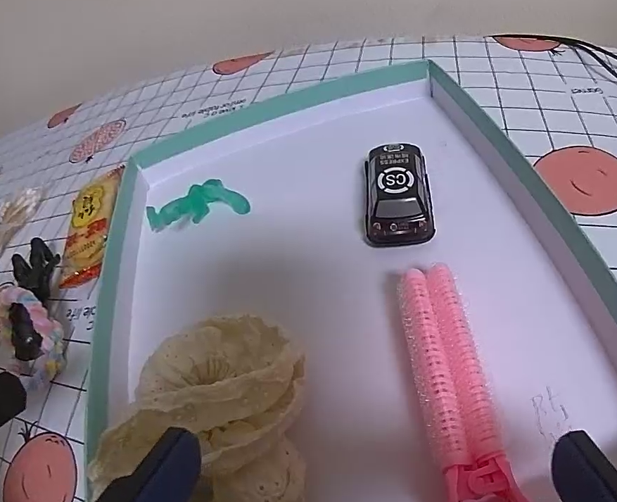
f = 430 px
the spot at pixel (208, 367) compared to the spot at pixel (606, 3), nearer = the spot at pixel (208, 367)
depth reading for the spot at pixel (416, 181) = 20cm
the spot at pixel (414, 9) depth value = 40cm
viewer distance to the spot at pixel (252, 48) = 47cm
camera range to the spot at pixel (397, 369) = 17cm
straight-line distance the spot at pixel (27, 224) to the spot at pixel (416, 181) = 36cm
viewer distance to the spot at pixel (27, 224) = 36cm
